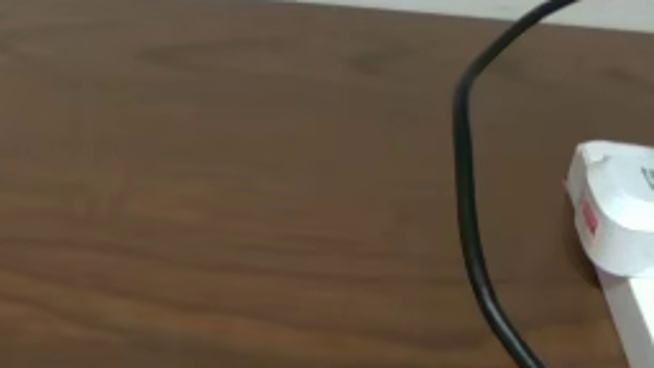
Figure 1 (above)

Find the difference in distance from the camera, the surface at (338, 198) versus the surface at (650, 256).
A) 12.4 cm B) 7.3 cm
B
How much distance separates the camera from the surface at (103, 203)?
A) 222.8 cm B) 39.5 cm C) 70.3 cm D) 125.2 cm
B
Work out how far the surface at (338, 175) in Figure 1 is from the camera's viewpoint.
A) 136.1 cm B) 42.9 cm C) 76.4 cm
B
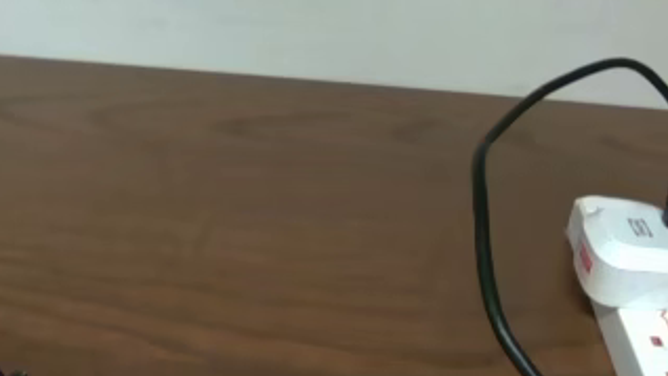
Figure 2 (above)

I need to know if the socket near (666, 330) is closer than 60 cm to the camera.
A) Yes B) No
A
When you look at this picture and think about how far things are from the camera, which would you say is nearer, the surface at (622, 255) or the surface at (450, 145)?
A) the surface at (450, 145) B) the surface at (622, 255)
B
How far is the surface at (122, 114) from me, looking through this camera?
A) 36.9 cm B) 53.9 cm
B
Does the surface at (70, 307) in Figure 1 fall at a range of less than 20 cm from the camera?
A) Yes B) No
B
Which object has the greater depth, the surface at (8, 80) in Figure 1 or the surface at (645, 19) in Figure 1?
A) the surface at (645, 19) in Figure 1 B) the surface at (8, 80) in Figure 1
A
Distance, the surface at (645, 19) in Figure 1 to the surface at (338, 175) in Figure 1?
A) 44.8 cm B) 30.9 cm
B
